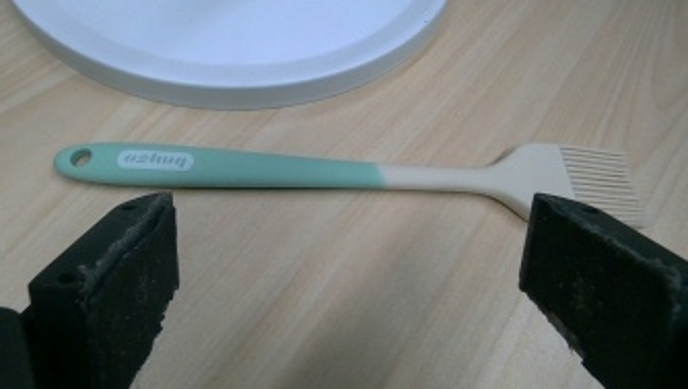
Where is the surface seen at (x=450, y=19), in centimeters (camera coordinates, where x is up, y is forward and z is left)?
(8.0, 20.7, -4.8)

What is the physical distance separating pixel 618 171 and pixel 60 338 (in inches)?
7.22

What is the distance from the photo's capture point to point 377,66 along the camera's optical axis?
0.583 feet

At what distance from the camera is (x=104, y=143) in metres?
0.143

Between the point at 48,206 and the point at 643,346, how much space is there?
0.158 metres

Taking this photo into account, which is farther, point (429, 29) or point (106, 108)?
point (429, 29)

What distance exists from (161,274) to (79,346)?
24 mm

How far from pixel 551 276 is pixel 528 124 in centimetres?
10.5

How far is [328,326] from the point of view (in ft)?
0.441

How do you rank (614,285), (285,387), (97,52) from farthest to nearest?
(97,52)
(285,387)
(614,285)

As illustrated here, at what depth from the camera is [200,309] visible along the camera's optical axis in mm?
131

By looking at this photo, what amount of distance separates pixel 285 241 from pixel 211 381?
0.047m

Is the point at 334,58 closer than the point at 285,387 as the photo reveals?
No

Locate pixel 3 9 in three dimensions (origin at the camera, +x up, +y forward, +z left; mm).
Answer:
(76, 172, 140)

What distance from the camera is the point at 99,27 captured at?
0.162m

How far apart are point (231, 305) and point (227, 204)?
0.034 meters

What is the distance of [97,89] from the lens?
16.1 centimetres

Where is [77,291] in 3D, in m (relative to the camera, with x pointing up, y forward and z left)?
(-0.013, 0.059, 0.037)

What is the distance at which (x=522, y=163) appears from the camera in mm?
164

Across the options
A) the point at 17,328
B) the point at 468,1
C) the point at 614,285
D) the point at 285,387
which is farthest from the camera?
the point at 468,1

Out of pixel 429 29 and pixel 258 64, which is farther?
pixel 429 29

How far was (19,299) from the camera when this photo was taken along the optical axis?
0.124 meters

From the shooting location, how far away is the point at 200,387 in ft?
0.398
